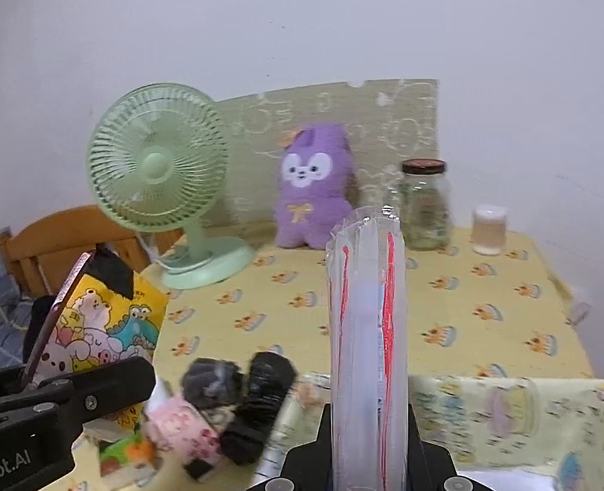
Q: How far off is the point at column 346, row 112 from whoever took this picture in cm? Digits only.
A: 63.8
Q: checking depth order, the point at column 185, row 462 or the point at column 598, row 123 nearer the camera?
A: point at column 185, row 462
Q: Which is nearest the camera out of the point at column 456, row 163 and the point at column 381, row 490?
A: point at column 381, row 490
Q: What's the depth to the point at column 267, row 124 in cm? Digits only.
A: 68.9
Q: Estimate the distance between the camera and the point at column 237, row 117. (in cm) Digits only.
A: 70.0
